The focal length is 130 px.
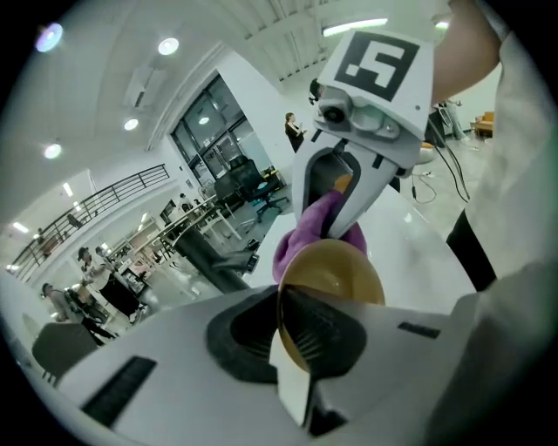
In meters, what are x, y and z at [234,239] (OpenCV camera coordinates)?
(-0.693, 0.288, 1.969)

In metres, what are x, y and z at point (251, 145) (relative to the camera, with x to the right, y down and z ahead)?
(-0.835, -2.230, 3.560)

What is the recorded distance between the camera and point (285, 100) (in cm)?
249.2

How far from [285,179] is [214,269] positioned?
357.4 cm

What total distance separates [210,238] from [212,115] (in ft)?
12.762

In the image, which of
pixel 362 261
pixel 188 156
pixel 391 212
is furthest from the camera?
pixel 188 156

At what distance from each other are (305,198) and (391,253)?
198 mm

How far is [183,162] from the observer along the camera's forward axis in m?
4.115

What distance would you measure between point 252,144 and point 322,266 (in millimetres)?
4193

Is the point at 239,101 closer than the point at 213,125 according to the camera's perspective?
Yes

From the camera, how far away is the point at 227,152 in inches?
151.55

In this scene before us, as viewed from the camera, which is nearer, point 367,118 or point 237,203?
point 367,118

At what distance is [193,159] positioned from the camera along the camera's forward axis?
413.0cm

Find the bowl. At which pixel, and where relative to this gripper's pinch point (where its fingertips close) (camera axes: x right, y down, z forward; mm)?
(336, 267), offset (55, -1, 25)

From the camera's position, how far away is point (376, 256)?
8.00 inches

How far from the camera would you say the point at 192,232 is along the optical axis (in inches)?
6.40

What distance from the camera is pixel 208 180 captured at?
4.486 meters

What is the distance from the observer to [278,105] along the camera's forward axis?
2595mm
